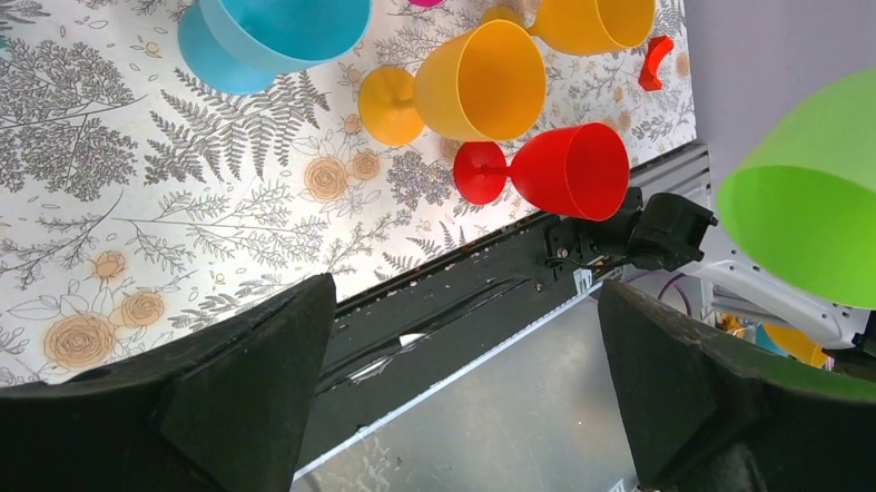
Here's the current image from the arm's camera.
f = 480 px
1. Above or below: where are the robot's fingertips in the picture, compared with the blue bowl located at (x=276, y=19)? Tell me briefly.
In the picture, the robot's fingertips are below the blue bowl located at (x=276, y=19).
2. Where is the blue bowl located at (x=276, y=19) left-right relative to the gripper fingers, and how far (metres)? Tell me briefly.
About 0.133 m left, I think.
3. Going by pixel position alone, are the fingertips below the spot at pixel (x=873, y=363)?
Nope.
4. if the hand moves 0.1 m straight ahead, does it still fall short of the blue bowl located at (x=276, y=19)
yep
